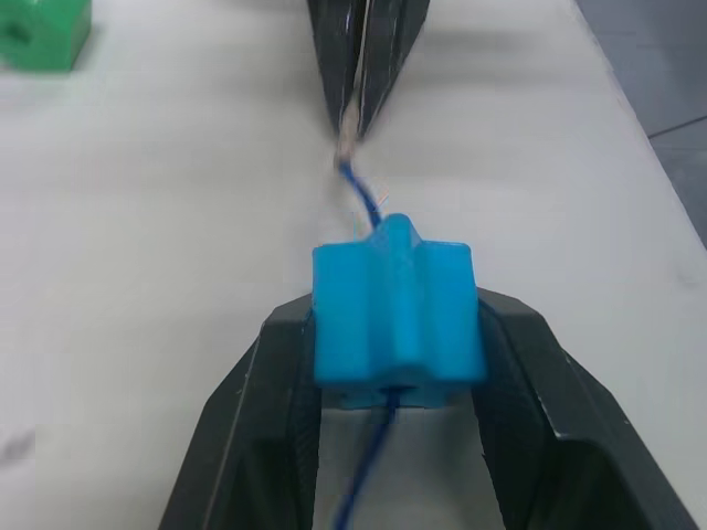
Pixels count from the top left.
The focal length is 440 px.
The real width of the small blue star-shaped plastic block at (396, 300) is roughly 3cm.
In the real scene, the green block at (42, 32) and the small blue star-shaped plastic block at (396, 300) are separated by 16cm, point to point.
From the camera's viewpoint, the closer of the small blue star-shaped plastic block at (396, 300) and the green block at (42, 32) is the small blue star-shaped plastic block.
